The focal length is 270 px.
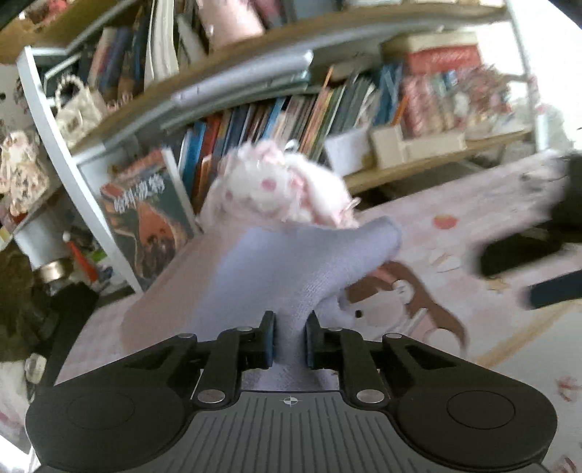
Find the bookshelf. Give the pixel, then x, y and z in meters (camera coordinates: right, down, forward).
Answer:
(255, 120), at (-0.065, -0.229, 0.437)

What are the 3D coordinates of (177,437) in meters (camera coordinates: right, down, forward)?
(-0.024, 0.039, 0.042)

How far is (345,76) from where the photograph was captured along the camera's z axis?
1.440 feet

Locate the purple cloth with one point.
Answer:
(291, 269)

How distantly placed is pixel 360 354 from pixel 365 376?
0.045ft

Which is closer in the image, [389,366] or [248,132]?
[389,366]

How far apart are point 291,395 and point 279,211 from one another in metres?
0.313

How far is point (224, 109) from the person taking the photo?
434 millimetres

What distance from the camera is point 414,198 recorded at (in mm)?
415

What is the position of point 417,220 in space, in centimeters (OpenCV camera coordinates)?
(18.3, -4.4, 36.6)

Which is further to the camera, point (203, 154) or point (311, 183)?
point (203, 154)

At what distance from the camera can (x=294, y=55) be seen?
1.014 ft

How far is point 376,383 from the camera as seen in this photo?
64 mm

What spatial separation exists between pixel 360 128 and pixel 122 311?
584 millimetres

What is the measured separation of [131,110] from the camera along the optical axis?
1.133 feet

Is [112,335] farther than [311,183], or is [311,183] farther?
[112,335]

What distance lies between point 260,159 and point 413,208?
24.4cm

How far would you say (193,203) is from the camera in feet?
1.564

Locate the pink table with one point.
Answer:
(473,204)

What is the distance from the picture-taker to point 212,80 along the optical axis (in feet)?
1.031
